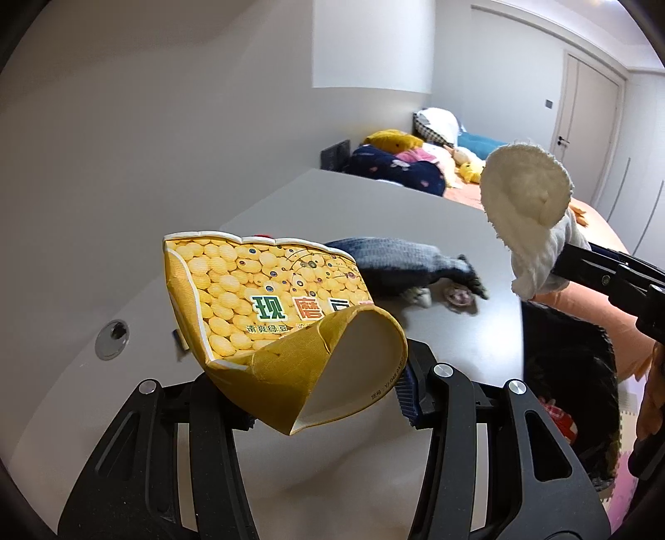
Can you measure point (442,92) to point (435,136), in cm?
~124.9 centimetres
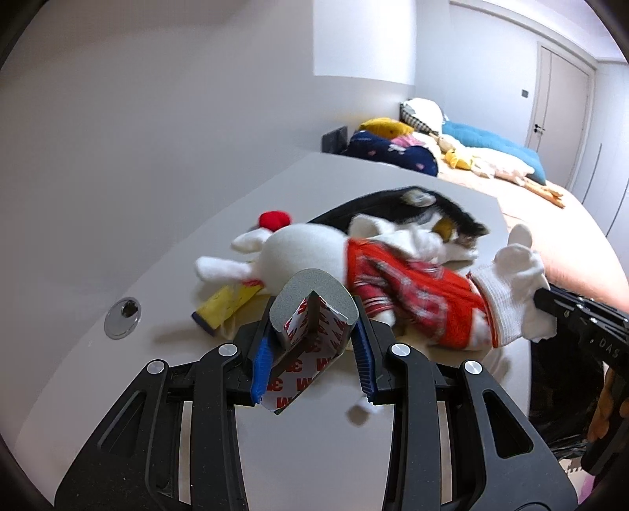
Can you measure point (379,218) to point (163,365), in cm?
~22.8 centimetres
